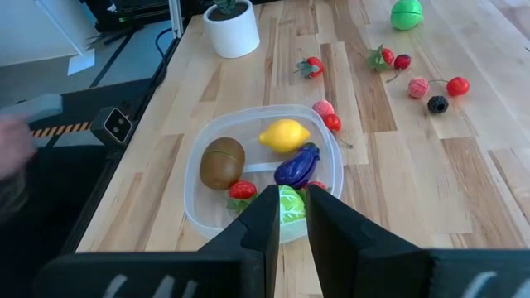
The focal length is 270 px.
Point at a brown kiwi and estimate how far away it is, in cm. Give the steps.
Position in the image: (224, 156)
Edge pixels: (216, 189), (228, 137)
Apparent span = sqrt((228 - 216)^2 + (189 - 137)^2) = 53 px
Real span ≈ 6.3 cm
Distance from the camera = focal length * real span / apparent span = 270 * 6.3 / 53 = 32.1 cm
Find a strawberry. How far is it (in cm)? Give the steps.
Position in the image: (243, 190)
Edge pixels: (229, 189), (256, 189)
Apparent span = 256 - 229 = 27 px
Real span ≈ 3.1 cm
Distance from the camera = focal length * real span / apparent span = 270 * 3.1 / 27 = 31.0 cm
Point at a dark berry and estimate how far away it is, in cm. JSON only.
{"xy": [439, 103], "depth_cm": 34.2}
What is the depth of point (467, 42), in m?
0.429
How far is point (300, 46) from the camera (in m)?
0.515
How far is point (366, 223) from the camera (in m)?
0.072
